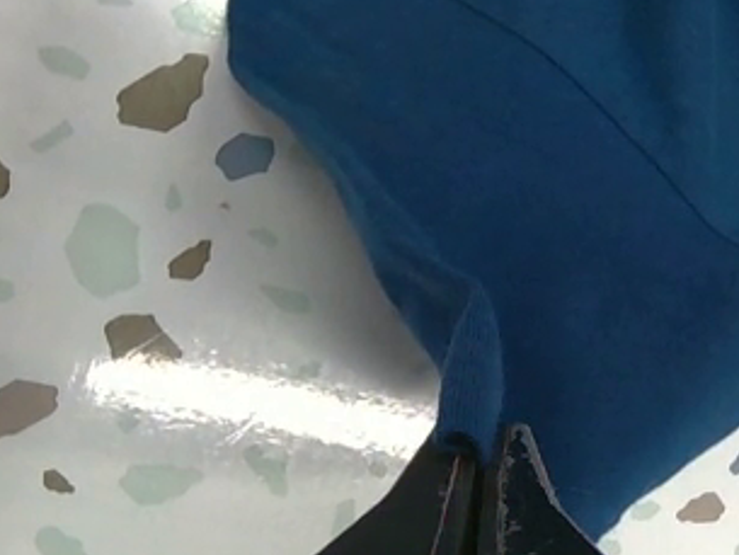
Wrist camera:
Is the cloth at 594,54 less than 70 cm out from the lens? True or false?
true
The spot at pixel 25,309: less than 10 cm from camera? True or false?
false
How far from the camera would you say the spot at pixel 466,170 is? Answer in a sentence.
The camera is separated from the spot at pixel 466,170 by 26.9 cm.
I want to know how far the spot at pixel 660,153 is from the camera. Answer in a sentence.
Seen from the camera, the spot at pixel 660,153 lies at a depth of 28.3 cm.
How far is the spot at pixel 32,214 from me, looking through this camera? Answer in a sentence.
In camera coordinates, the spot at pixel 32,214 has a depth of 25.0 cm.
